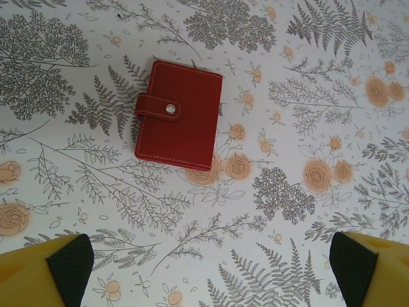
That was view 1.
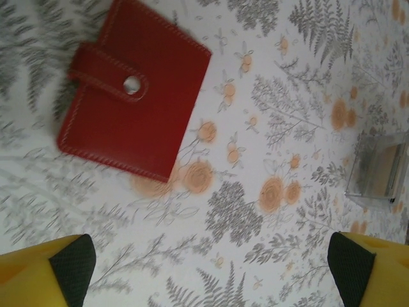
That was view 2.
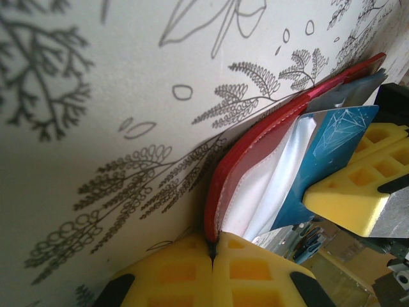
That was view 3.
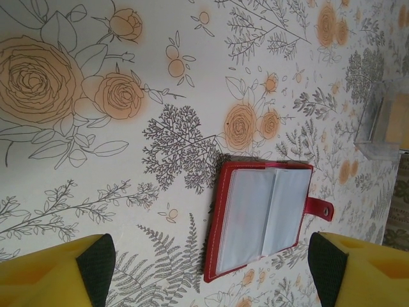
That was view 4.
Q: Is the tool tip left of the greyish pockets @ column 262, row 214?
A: yep
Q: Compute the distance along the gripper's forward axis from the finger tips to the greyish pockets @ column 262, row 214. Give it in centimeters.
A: about 12.3 centimeters
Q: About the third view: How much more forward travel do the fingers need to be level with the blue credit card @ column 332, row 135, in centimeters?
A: about 3.7 centimeters
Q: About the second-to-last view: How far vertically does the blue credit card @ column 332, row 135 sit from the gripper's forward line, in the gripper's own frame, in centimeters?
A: 2.9 centimeters up
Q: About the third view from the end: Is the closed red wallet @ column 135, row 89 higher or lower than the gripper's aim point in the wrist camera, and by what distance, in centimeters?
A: 4.1 centimeters up
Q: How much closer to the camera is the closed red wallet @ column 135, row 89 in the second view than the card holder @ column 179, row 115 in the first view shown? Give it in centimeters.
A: 9.3 centimeters
